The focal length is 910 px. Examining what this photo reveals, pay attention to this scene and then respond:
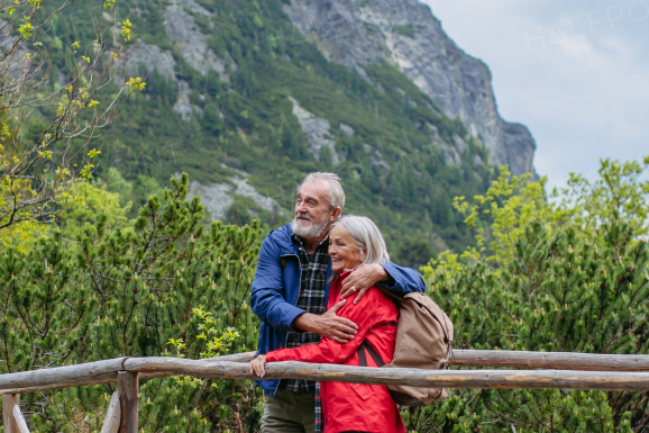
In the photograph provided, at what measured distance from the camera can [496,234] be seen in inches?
1270

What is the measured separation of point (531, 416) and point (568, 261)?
1.39 metres

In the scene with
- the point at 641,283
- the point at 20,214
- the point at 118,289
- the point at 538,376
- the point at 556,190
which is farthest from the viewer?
the point at 556,190

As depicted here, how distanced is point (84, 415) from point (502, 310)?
3.43 metres

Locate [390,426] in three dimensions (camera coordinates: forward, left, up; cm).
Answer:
(351, -25, -81)

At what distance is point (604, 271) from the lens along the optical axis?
6.56 m

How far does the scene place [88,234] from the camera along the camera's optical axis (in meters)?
8.35

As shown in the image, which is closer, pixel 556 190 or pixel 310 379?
pixel 310 379

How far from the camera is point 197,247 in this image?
27.8 ft

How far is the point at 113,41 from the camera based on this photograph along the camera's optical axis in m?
11.1

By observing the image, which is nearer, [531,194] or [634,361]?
[634,361]

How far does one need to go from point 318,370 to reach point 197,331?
13.8ft

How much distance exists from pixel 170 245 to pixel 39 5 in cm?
368

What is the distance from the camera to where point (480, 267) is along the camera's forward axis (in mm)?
7713

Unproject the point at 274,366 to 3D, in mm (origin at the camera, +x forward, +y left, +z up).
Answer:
(3597, 200, -596)

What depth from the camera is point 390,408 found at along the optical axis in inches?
140

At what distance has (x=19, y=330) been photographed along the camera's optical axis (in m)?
8.09

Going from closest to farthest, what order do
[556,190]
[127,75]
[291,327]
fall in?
[291,327], [127,75], [556,190]

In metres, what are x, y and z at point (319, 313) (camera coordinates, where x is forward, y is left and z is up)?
(3.95, 0.02, -0.42)

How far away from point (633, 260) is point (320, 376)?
157 inches

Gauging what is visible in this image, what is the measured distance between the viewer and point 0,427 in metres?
7.77

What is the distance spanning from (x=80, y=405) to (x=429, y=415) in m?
2.89
